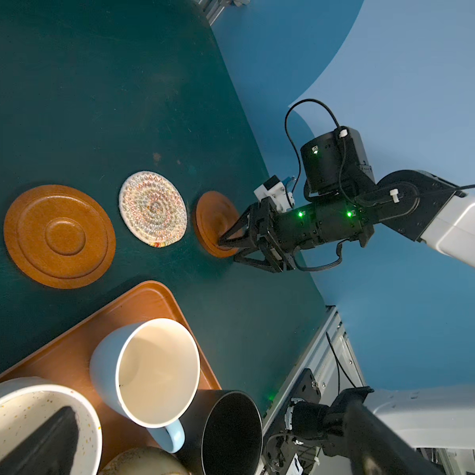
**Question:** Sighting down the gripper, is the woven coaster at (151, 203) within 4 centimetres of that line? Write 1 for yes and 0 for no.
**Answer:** 0

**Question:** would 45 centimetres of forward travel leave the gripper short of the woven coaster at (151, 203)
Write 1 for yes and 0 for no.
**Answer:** 0

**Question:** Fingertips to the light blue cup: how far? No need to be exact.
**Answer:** 22 centimetres

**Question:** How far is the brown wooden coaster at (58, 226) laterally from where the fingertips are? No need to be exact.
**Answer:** Left: 16 centimetres

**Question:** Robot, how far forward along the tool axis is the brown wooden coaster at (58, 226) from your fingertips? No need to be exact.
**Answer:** 21 centimetres

